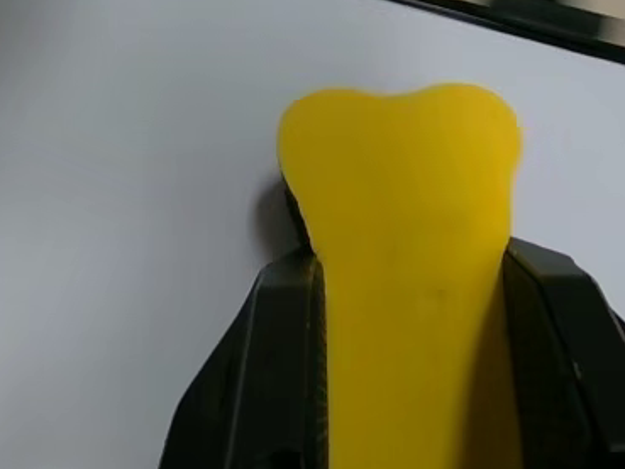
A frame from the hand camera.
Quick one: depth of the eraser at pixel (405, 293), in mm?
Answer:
Around 94 mm.
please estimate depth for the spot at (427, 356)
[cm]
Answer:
Around 9.1 cm.
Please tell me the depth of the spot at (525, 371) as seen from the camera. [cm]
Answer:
Around 8.4 cm.
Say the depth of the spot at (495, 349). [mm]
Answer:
Around 92 mm.
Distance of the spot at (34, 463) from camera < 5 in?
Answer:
Yes.
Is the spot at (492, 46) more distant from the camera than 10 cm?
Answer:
Yes.
